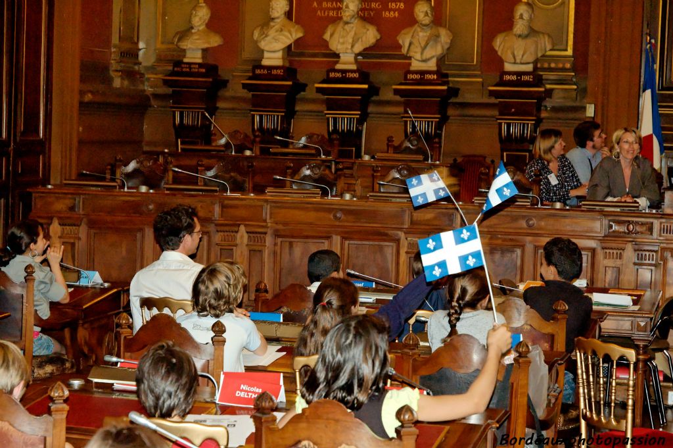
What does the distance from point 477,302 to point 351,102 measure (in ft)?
23.4

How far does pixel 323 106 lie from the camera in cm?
1089

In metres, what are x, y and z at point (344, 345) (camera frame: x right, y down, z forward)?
(0.02, 0.29, 2.22)

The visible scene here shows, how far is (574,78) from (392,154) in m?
2.50

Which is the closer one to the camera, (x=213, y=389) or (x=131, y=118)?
(x=213, y=389)

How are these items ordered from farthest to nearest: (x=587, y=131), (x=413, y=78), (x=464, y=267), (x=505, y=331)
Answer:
(x=413, y=78)
(x=587, y=131)
(x=464, y=267)
(x=505, y=331)

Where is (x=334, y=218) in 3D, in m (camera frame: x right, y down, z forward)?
(-0.01, -0.04, 6.86)

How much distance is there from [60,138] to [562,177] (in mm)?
4876

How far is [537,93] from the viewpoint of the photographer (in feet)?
31.9

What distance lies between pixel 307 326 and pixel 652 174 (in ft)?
15.3

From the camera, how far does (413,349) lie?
2979mm

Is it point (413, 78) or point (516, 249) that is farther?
point (413, 78)

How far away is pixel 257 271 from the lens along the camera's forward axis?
22.6 ft

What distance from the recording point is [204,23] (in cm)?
1068

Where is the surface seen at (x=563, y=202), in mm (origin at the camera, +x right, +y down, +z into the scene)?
(1807, -167, 7262)

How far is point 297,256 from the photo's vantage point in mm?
6844

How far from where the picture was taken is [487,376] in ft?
8.30

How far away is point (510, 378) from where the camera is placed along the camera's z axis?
3059mm

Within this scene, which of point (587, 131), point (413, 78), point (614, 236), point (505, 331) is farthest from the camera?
point (413, 78)

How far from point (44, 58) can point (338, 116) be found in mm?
3306

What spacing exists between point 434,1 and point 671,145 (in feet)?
10.1

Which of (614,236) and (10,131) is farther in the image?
(10,131)

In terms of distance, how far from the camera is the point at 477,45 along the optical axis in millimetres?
10461
